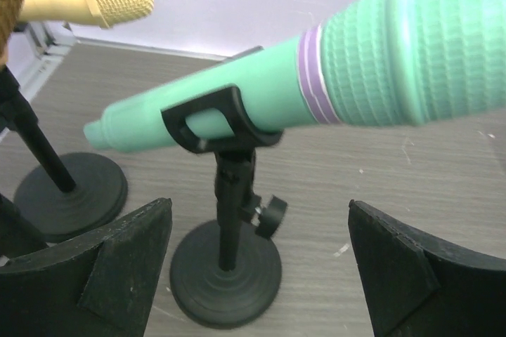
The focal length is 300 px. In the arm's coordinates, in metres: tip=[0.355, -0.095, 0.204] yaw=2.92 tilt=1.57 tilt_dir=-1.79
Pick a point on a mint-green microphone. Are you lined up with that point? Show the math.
Mint-green microphone: at (408, 62)
Going straight down, the gripper lands at: (259, 206)
Error right in the image ≈ 0.029 m
Error up in the image ≈ -0.009 m (measured in the arm's xy plane; from this camera angle, the point appears above the landing spot)
Image right, in the arm's axes = (cos(yaw), sin(yaw)) = (cos(2.92), sin(2.92)) = (-0.976, 0.220)
Image up, in the arm's axes = (-sin(yaw), cos(yaw)) = (-0.220, -0.976)
Move = error right * image right + error up * image up = 0.029 * (-0.976, 0.220) + (-0.009) * (-0.220, -0.976) = (-0.026, 0.015) m
Target = tip + move = (0.355, -0.095) + (-0.026, 0.015) = (0.329, -0.080) m
Length of the move = sqrt((-0.026)^2 + 0.015^2) = 0.030 m
Lined up (within 0.02 m)? 0.030 >= 0.02, so no
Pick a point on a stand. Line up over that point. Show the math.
Stand: at (71, 192)
Going straight down, the gripper lands at: (259, 206)
Error right in the image ≈ -0.184 m
Error up in the image ≈ 0.108 m
Image right, in the arm's axes = (cos(yaw), sin(yaw)) = (cos(2.92), sin(2.92)) = (-0.976, 0.220)
Image up, in the arm's axes = (-sin(yaw), cos(yaw)) = (-0.220, -0.976)
Move = error right * image right + error up * image up = -0.184 * (-0.976, 0.220) + 0.108 * (-0.220, -0.976) = (0.156, -0.146) m
Target = tip + move = (0.355, -0.095) + (0.156, -0.146) = (0.511, -0.241) m
Length of the move = sqrt(0.156^2 + (-0.146)^2) = 0.214 m
Lined up to begin with (within 0.02 m)? 0.214 >= 0.02, so no
